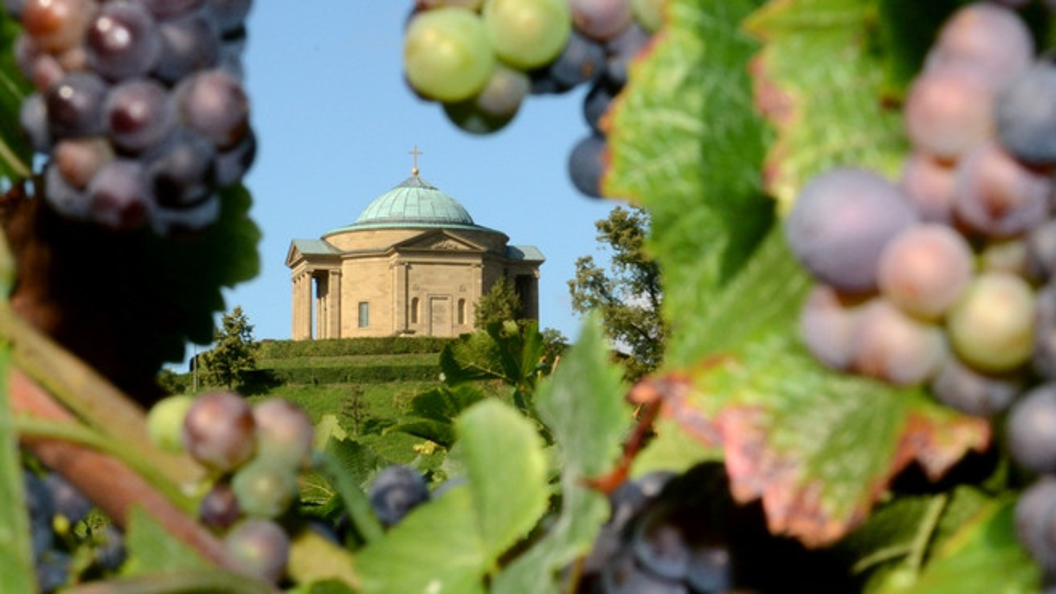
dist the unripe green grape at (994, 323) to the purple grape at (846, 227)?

2 centimeters

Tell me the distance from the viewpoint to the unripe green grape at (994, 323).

26 centimeters

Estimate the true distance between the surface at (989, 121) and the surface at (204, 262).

11 centimeters

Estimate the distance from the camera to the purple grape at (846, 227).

26 centimeters

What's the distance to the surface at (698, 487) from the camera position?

27 centimeters

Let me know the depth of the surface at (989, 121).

26 centimeters

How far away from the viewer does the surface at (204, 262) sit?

27 centimeters

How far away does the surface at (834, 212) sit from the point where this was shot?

26 centimeters

